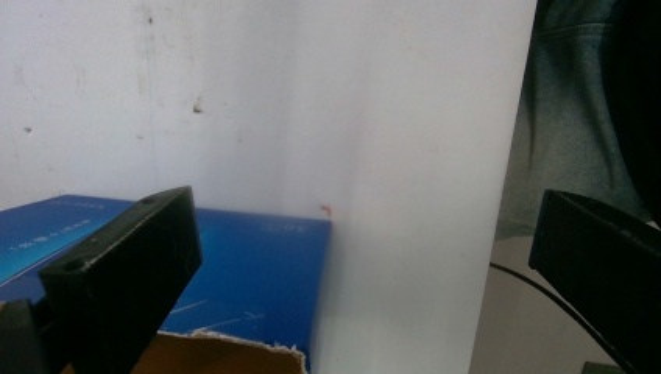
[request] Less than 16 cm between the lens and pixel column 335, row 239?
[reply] no
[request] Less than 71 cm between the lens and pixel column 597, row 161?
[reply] yes
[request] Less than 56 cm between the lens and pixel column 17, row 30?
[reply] yes
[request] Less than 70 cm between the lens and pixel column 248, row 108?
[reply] yes
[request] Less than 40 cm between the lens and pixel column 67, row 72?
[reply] yes
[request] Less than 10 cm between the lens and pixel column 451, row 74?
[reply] no
